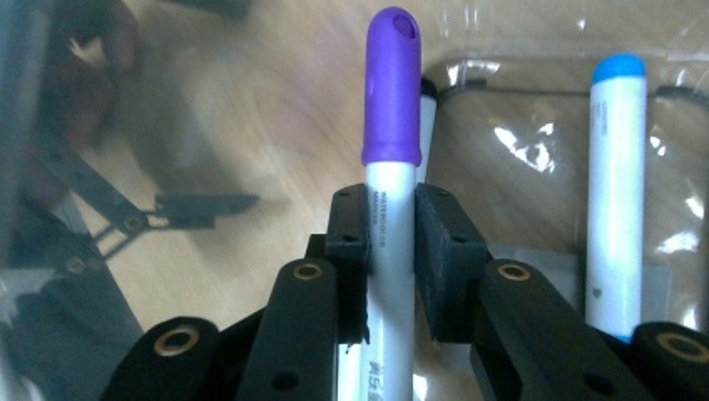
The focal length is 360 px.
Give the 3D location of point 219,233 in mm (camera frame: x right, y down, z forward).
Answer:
(-67, 16, 181)

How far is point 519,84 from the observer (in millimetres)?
142

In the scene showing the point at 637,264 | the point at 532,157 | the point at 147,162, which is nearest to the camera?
the point at 637,264

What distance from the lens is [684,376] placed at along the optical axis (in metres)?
0.05

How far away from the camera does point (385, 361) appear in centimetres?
8.7

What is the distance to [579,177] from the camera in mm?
134

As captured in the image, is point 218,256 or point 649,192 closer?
point 649,192

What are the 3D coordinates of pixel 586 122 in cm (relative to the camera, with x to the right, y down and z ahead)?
(8.6, -2.9, 13.4)

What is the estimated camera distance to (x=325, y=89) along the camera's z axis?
0.549 feet

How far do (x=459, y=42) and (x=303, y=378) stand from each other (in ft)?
0.47

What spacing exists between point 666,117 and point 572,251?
0.185 feet

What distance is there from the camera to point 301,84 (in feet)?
0.56

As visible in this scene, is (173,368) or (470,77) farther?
(470,77)

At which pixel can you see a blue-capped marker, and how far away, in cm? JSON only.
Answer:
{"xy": [614, 182], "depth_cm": 11.3}

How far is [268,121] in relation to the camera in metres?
0.18

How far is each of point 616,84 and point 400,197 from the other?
0.272 feet

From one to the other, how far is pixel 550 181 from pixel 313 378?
12.3 cm

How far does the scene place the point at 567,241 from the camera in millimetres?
134

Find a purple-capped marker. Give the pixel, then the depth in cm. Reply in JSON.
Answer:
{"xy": [390, 142], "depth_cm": 9.9}
